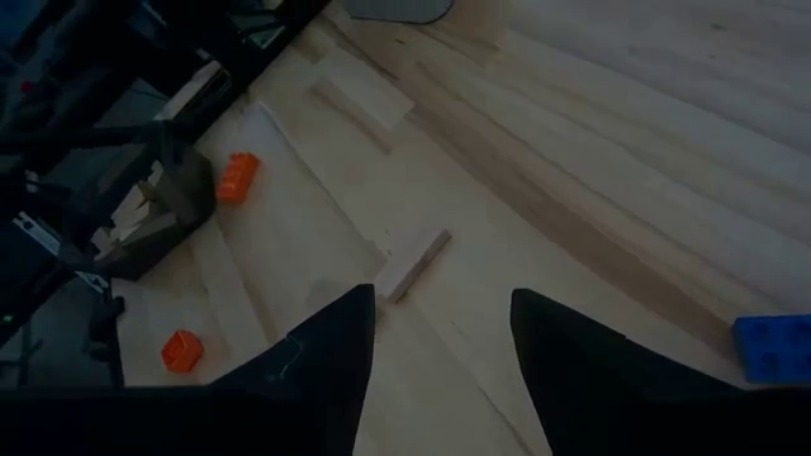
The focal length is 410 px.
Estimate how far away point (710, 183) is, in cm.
27.4
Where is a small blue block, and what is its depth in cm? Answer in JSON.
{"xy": [773, 337], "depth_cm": 21.4}
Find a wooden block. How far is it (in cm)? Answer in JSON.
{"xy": [401, 271], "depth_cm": 35.1}
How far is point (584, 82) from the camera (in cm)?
35.2
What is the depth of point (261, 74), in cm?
63.5
